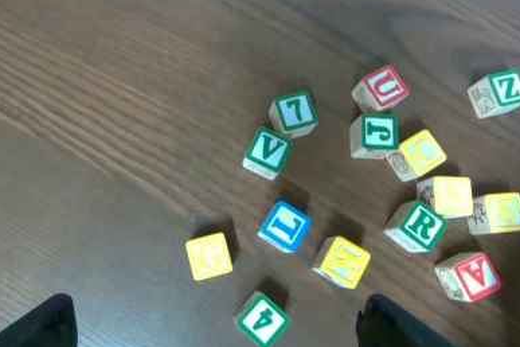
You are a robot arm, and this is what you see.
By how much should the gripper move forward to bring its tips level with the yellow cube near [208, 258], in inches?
7.7 inches

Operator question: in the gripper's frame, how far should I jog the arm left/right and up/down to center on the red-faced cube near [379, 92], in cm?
13.8 centimetres to the right; 3.2 centimetres down

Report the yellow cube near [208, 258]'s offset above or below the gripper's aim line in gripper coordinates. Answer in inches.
5.4 inches down

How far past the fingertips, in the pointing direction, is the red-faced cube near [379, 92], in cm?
28.2 centimetres

